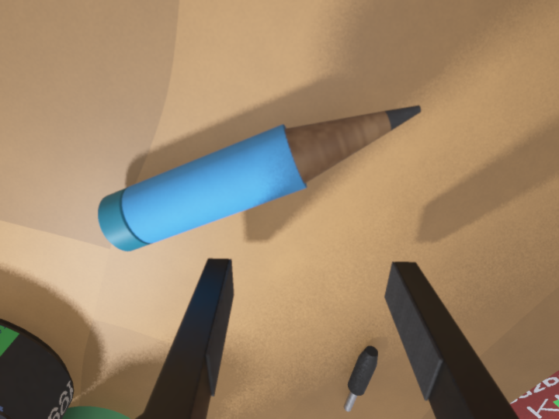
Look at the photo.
Quick one: depth of the marker seen at (237,178)? Report lengths in inches. No need to be exact.
Answer:
about 3 inches
Please compare pixel (327,411) and pixel (436,271) and say which is nearer to the camera.
Answer:
pixel (436,271)
How far away does the plug seen at (361,375) sit from the point where this was shot? Report lengths in inches. No need to be exact.
Answer:
about 6 inches
Which one is more distant from the lens: pixel (540,37) or pixel (533,383)?
Answer:
pixel (533,383)
Give an estimate of the distance between the plug seen at (361,375) and the marker seen at (237,178). Report lengths in inches. No need to be exact.
Answer:
about 4 inches
What depth does the camera see pixel (446,165) at? Report lengths in inches. No need to be exact.
Answer:
about 4 inches
What's the camera's distance to pixel (83,212)? Report lengths in inches. No need to be exact.
Answer:
about 4 inches
